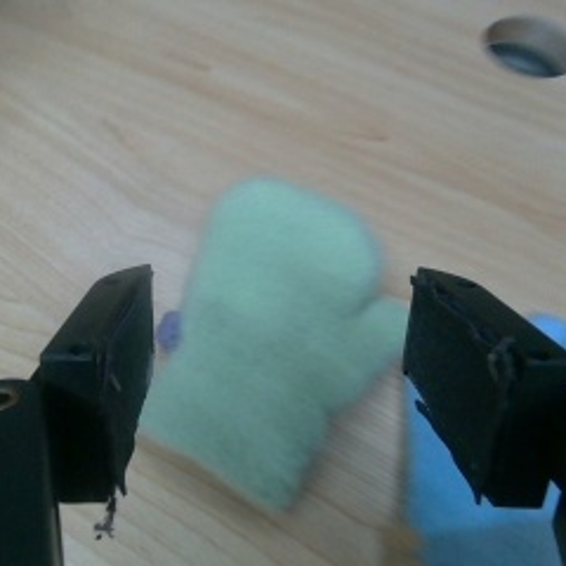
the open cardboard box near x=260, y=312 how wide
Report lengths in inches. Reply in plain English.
There isn't an open cardboard box in this view.

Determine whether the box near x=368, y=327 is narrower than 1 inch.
This photo doesn't show any box.

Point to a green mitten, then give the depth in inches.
x=267, y=354, 6.9 inches

